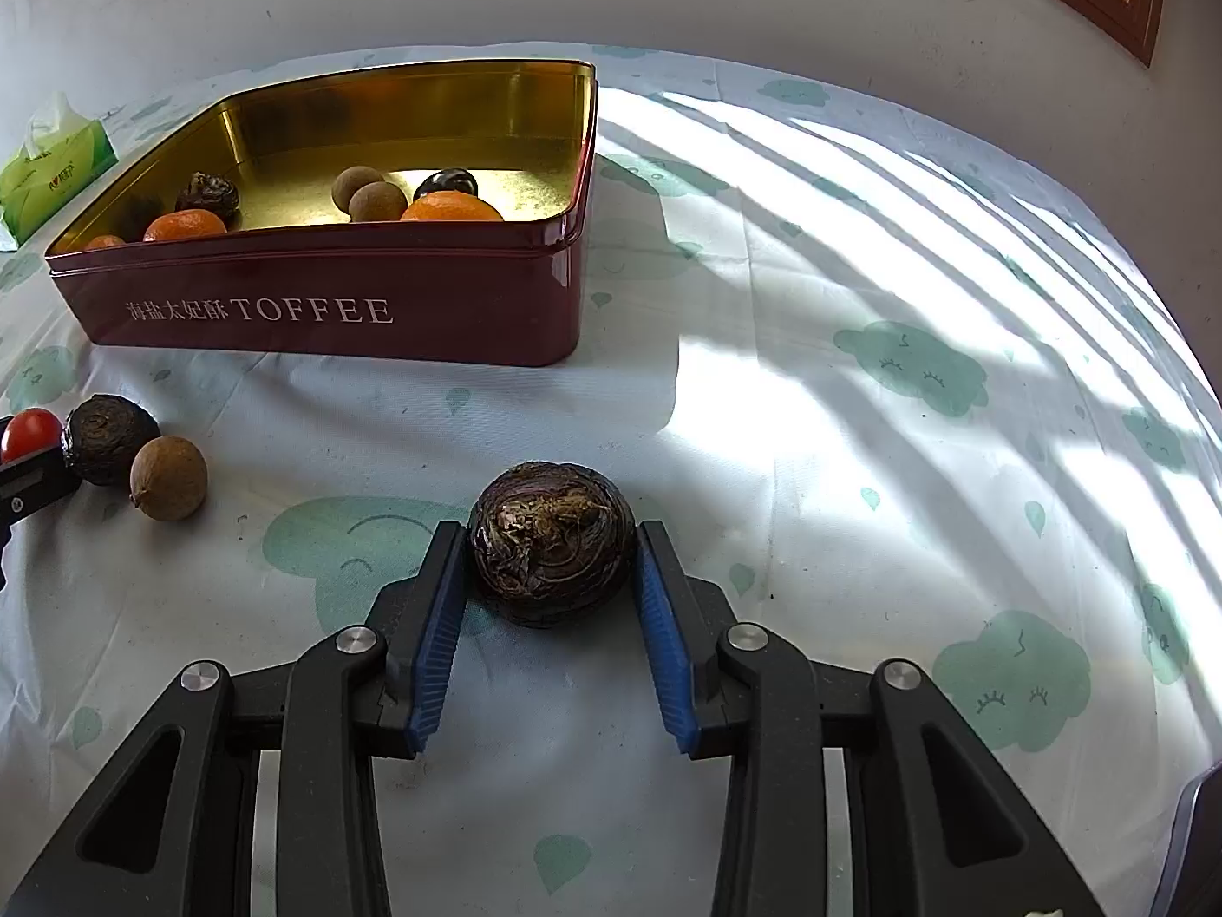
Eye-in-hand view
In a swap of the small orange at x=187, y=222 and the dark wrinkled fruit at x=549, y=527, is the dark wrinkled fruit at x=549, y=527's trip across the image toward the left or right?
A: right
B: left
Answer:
B: left
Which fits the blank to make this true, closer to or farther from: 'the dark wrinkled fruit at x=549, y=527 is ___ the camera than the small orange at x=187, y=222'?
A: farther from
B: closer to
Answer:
B: closer to
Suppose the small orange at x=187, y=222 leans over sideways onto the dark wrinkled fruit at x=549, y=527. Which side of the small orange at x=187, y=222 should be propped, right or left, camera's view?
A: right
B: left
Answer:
A: right
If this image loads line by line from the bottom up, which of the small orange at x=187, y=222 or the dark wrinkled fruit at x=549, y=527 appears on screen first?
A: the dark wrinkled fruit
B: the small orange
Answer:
A: the dark wrinkled fruit
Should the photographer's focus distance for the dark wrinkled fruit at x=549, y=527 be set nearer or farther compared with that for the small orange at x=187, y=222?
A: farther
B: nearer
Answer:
B: nearer
